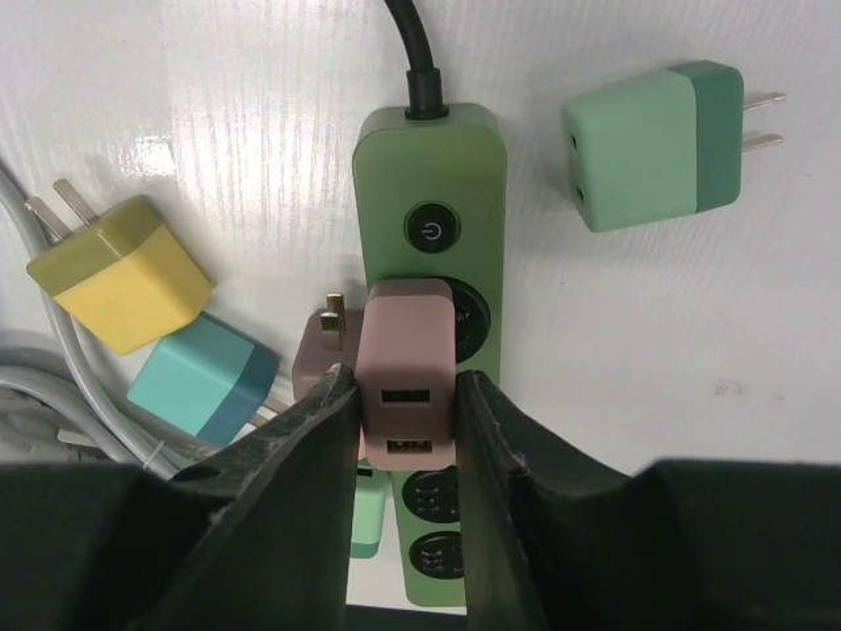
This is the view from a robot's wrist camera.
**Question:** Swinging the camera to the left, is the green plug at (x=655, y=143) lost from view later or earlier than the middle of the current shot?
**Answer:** Earlier

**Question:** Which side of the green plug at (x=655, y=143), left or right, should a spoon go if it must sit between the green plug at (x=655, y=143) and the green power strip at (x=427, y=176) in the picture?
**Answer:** Left

